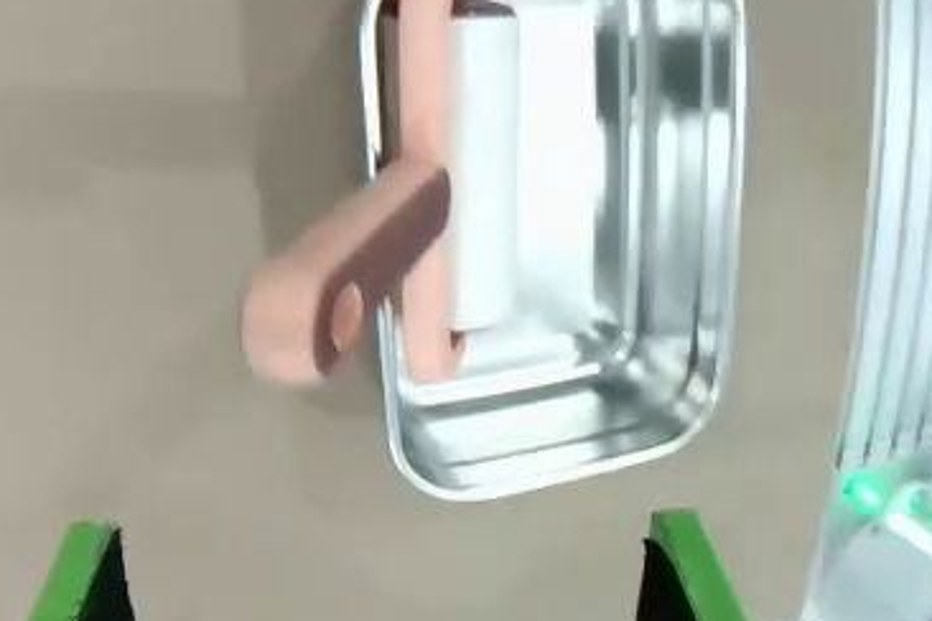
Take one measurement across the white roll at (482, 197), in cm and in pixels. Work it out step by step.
Physical span ≈ 9.9 cm
Edge pixels: (481, 327), (485, 16)
Span in the image = √((485 − 481)² + (327 − 16)²) = 311 px
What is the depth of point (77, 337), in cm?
31.5
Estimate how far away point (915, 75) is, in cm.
53.8
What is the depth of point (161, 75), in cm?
29.4
